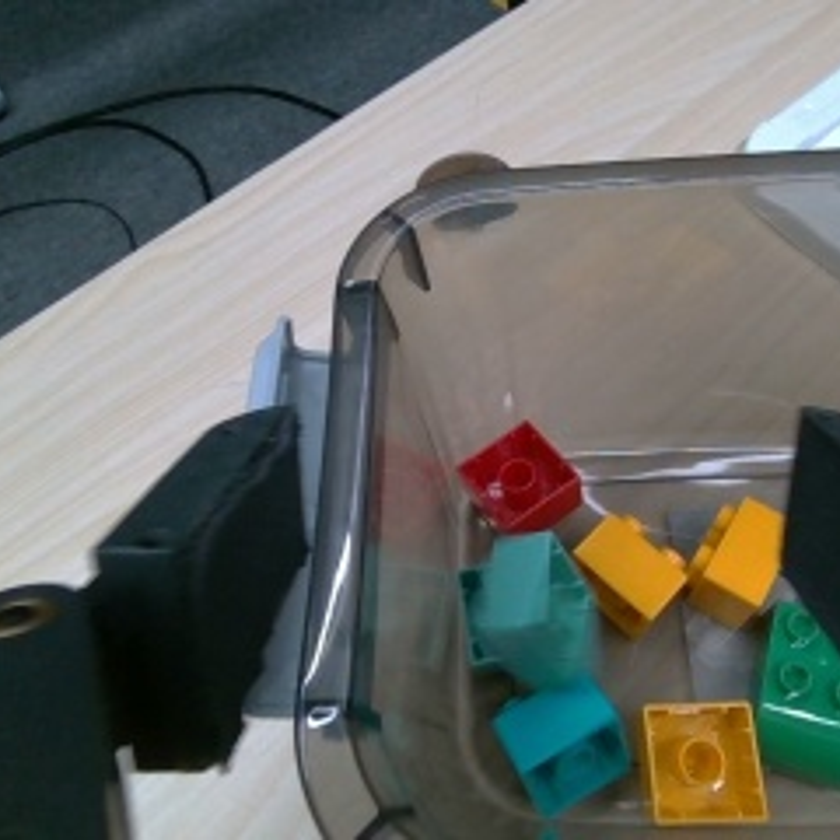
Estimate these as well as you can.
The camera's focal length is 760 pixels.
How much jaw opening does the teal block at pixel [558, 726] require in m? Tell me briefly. Roughly 0.032 metres.
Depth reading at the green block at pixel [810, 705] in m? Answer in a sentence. Its depth is about 0.223 metres.
